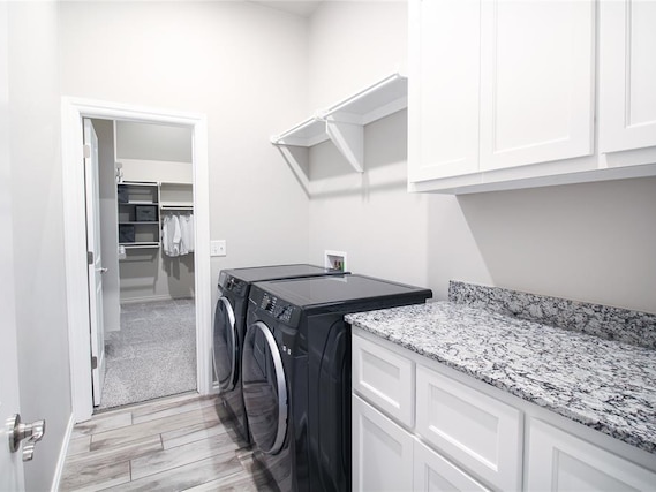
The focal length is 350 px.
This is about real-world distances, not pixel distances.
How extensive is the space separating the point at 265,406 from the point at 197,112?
1.98 m

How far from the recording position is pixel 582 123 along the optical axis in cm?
89

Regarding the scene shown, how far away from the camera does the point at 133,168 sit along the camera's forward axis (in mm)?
5554

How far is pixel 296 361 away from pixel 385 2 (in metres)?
1.96

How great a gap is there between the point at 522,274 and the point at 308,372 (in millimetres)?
897

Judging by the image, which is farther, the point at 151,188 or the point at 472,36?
the point at 151,188

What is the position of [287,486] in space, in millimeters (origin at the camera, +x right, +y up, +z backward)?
(-159, -947, -1391)

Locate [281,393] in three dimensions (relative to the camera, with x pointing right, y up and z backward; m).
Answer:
(-0.18, -0.56, -1.35)

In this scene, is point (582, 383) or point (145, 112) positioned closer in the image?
point (582, 383)

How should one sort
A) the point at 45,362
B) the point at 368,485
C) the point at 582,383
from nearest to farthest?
1. the point at 582,383
2. the point at 368,485
3. the point at 45,362

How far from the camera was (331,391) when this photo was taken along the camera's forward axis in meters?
1.36

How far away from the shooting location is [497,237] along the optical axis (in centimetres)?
145

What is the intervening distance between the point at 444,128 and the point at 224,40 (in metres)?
2.01

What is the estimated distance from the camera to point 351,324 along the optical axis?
135cm

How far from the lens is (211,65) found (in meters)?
2.49

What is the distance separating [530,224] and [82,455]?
2.48 meters

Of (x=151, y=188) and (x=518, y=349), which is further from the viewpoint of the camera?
(x=151, y=188)

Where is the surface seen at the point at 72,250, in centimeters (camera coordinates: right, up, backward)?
(-154, -3, -213)

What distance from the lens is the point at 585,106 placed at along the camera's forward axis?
0.88 m

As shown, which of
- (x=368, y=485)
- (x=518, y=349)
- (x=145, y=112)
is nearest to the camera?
(x=518, y=349)

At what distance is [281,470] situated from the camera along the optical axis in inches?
56.2

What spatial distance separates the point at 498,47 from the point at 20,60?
1.64 m

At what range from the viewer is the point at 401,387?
1.13 meters
